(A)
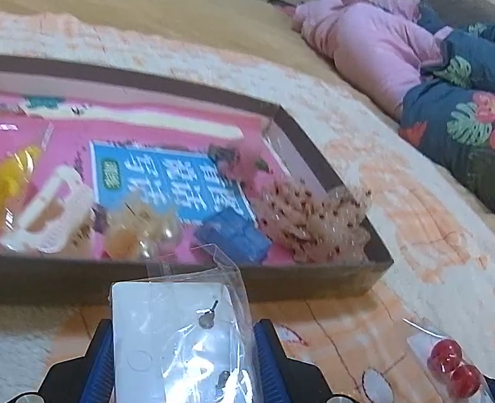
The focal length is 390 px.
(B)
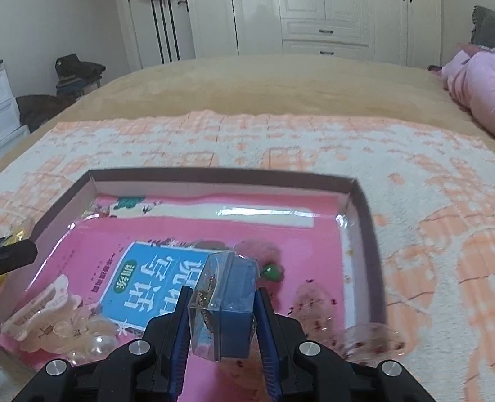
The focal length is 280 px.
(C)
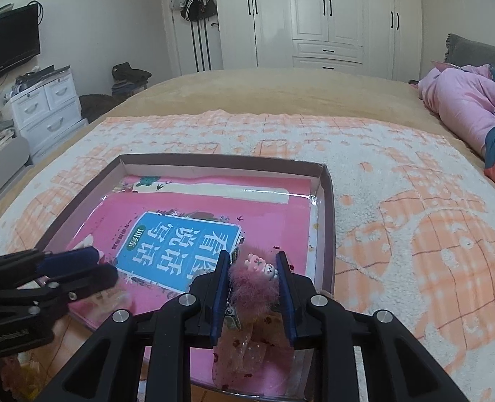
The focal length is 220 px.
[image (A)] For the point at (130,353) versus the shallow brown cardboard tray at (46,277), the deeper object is the shallow brown cardboard tray at (46,277).
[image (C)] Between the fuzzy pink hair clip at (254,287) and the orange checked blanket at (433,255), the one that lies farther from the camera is the orange checked blanket.
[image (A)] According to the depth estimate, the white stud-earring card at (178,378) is ten centimetres from the camera.
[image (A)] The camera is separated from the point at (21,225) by seventeen centimetres.
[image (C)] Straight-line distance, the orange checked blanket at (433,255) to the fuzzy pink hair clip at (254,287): twenty centimetres.
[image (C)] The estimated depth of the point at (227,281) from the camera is ten centimetres.
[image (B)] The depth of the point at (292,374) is six centimetres.
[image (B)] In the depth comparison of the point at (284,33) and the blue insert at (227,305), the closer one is the blue insert at (227,305).
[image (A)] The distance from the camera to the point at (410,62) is eighty-seven centimetres.
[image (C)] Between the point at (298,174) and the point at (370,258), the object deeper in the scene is the point at (298,174).
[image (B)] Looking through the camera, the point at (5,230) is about twenty-six centimetres away.
